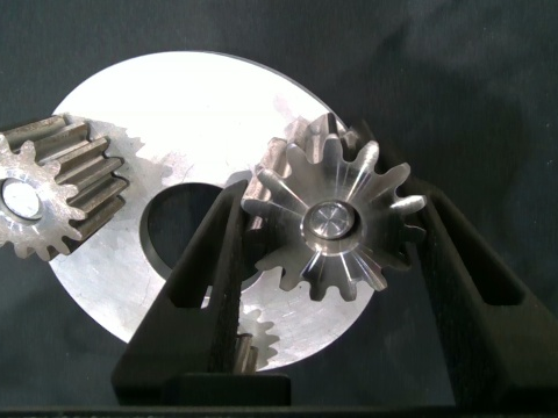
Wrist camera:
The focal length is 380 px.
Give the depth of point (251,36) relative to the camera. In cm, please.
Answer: around 11.8 centimeters
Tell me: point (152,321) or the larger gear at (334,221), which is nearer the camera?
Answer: point (152,321)
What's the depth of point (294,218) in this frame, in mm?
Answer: around 99 millimeters
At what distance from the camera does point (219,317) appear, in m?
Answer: around 0.076 meters
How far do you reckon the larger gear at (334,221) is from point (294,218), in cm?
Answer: around 1.0 centimeters
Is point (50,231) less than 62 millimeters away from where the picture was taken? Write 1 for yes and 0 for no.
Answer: 0
